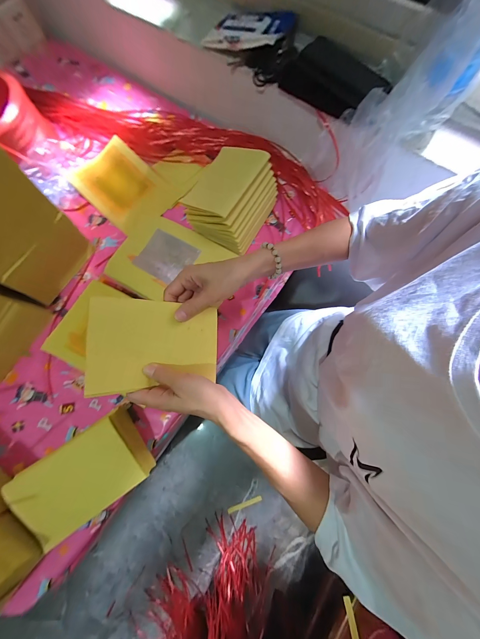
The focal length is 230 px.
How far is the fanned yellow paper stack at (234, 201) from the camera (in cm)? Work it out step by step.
Edges: (261, 150), (206, 238)
True size ≈ 21.3 cm
Size in pixels = √((261 - 206)² + (238 - 150)²) = 104 px
Depth = focal length · true size / size in pixels = 230 · 21.3 / 104 = 47.1 cm
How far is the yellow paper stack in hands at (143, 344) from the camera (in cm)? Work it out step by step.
Edges: (85, 347), (217, 347)
True size ≈ 17.4 cm
Size in pixels = 217 - 85 = 132 px
Depth = focal length · true size / size in pixels = 230 · 17.4 / 132 = 30.3 cm
